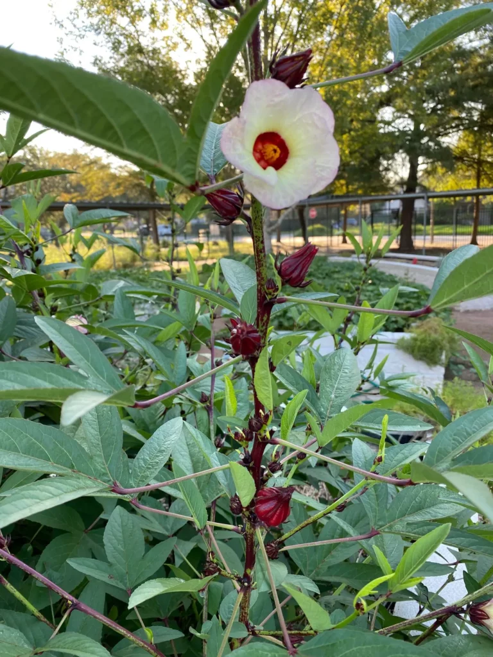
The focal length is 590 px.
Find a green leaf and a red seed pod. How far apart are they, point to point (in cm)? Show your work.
Green leaf: at (165, 589), depth: about 42.8 cm
Red seed pod: at (297, 266), depth: about 44.4 cm
Gap across the image: about 25.6 cm
Depth gap = 44.4 - 42.8 = 1.6 cm
Straight-line distance = sqrt(gap across the image^2 + depth gap^2) = sqrt(25.6^2 + 1.6^2) = 25.6 cm
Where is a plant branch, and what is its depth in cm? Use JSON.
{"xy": [357, 308], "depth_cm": 42.6}
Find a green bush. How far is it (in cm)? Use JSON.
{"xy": [430, 342], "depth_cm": 187.5}
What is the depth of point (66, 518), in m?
0.530
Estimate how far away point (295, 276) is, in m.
0.444
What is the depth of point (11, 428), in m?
0.437
